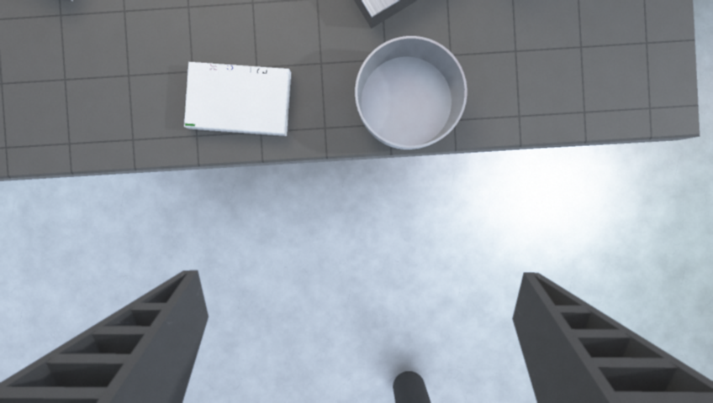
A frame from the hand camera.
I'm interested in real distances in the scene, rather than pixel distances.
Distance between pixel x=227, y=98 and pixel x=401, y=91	13.4 centimetres
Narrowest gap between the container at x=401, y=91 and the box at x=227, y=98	5.4 centimetres
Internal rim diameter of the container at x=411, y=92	7.6 centimetres
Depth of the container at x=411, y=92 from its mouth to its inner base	3.4 centimetres
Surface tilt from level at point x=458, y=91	86°
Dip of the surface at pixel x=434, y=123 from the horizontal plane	0°
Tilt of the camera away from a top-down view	1°
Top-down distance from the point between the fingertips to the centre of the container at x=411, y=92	10.1 centimetres
